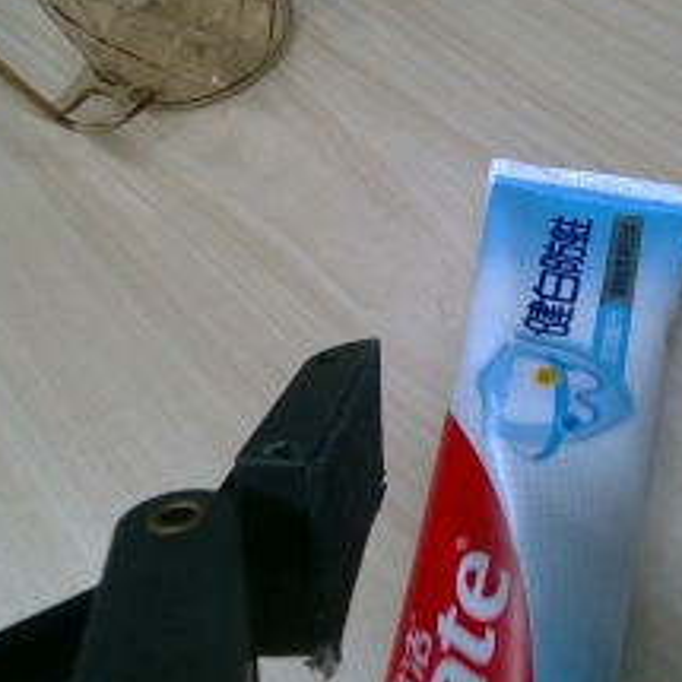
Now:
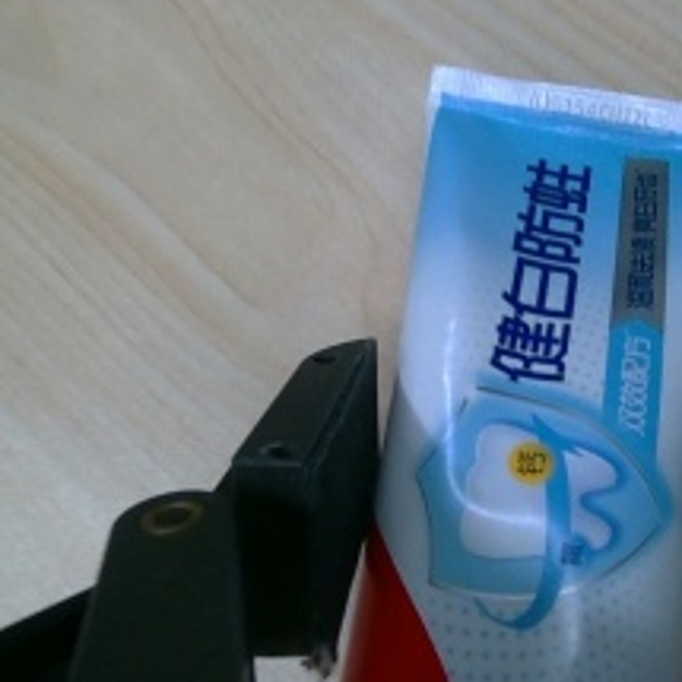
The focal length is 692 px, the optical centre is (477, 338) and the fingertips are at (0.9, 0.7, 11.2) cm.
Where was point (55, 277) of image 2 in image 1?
[236, 290]
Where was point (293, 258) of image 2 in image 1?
[395, 279]
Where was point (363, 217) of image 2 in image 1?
[442, 254]
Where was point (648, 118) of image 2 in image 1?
[631, 191]
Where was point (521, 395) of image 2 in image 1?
[542, 342]
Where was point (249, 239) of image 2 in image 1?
[365, 267]
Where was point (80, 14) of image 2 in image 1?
[258, 128]
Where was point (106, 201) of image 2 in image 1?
[271, 243]
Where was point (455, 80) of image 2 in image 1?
[505, 167]
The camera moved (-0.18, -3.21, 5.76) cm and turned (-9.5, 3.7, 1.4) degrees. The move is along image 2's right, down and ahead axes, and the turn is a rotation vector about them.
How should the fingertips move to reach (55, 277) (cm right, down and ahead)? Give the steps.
Same point in image 1: (236, 290)
Lens distortion: small
Without the rotation = (236, 290) rotated by (9.5, -3.7, -1.4) degrees = (175, 176)
Parallax in x = 175 - 55 = 120 px
Pixels from centre = 175 - 477 = -302 px
Depth = (focal length · move right - pixels from centre · move ahead) / parallax = (692 · (-0.18) - (-302) · 5.76) / 120 = (-124.56 - (-1739.52)) / 120 = 1614.96 / 120 = 13.5 cm
Right of the camera = (x - centre x) · depth / focal length = (55 - 477) · 13.5 / 692 = -8.2 cm
Down from the camera = (y - centre y) · depth / focal length = (277 - 338) · 13.5 / 692 = -1.2 cm
Offset = (right, down, depth) - fingertips = (-8.2, -1.2, 13.5) - (0.9, 0.7, 11.2) = (-9.1, -1.9, 2.3) cm
Is that point where the fingertips would close? no
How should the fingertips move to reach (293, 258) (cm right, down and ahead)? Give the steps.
Same point in image 1: (395, 279)
Lens distortion: small
Without the rotation = (395, 279) rotated by (9.5, -3.7, -1.4) degrees = (343, 162)
Parallax in y = 162 - 258 = -96 px
Pixels from centre = 162 - 338 = -176 px
Depth = (focal length · move down - pixels from centre · move ahead) / parallax = (692 · (-3.21) - (-176) · 5.76) / (-96) = (-2221.32 - (-1013.76)) / (-96) = -1207.56 / (-96) = 12.6 cm
Right of the camera = (x - centre x) · depth / focal length = (293 - 477) · 12.6 / 692 = -3.4 cm
Down from the camera = (y - centre y) · depth / focal length = (258 - 338) · 12.6 / 692 = -1.5 cm
Offset = (right, down, depth) - fingertips = (-3.4, -1.5, 12.6) - (0.9, 0.7, 11.2) = (-4.3, -2.2, 1.4) cm
Is that point where the fingertips would close? no
